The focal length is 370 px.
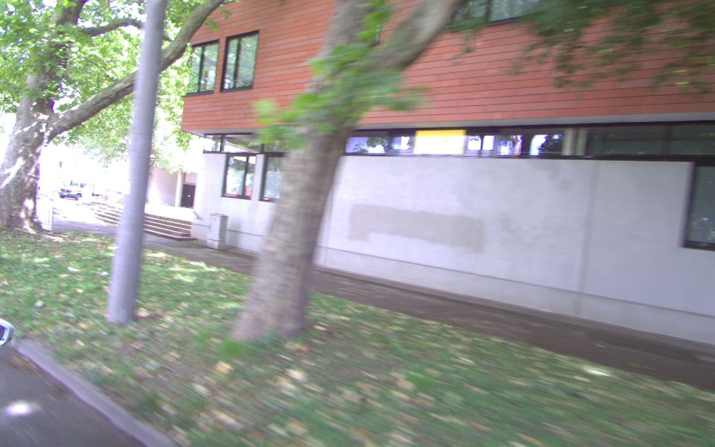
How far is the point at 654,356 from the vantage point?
5.56 m

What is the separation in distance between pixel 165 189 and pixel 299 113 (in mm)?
41084

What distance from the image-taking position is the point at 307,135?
128 inches

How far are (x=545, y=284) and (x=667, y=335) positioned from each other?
85.5 inches

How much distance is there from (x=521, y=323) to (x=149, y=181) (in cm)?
625

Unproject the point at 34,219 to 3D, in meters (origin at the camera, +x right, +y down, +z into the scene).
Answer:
(-7.93, -0.32, 8.99)

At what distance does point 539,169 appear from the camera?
8.05 meters

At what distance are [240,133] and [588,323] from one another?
11768 millimetres

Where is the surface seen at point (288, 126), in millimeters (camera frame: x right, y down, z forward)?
(-497, -721, 2585)

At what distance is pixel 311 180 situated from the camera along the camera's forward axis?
10.8 ft

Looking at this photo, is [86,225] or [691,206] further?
[86,225]

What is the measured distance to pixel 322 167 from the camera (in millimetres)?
3294

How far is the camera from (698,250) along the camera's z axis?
664 centimetres

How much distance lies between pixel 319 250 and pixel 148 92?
2.40 m

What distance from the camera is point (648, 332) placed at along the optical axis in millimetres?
6945

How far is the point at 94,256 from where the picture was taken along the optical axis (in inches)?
284

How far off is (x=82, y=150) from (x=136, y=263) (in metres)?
25.7

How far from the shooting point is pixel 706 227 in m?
6.68

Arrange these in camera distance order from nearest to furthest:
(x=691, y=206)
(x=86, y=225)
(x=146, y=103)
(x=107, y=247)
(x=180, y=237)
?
(x=146, y=103)
(x=691, y=206)
(x=107, y=247)
(x=180, y=237)
(x=86, y=225)

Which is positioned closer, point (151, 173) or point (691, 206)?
point (151, 173)

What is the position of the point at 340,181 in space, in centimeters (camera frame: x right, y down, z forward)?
(-18, -48, 352)

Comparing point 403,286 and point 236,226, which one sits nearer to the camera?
point 403,286

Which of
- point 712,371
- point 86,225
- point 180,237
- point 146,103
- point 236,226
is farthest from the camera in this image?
point 86,225
